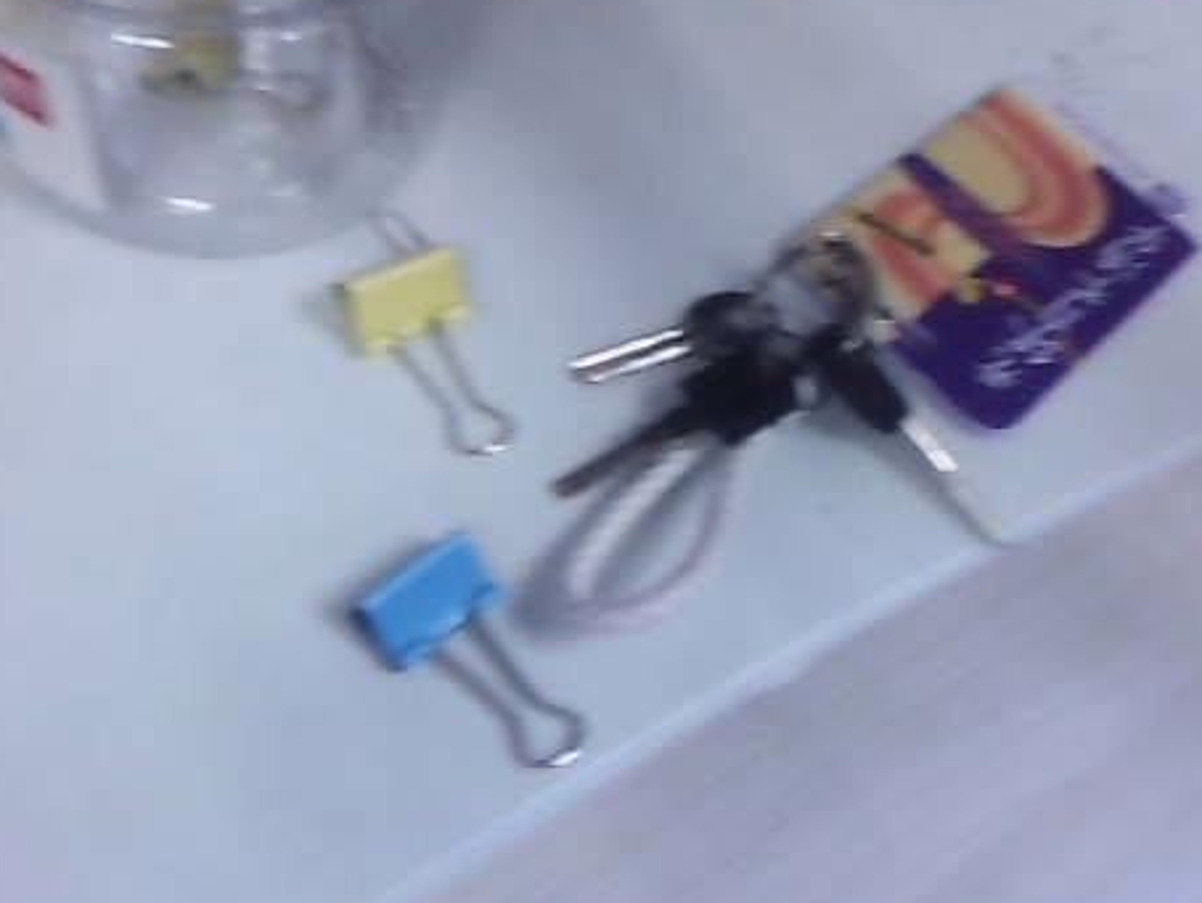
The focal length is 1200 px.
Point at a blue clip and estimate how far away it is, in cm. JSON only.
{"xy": [438, 597], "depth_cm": 22.9}
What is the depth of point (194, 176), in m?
0.246
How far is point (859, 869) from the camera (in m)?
0.294
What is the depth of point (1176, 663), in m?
0.338
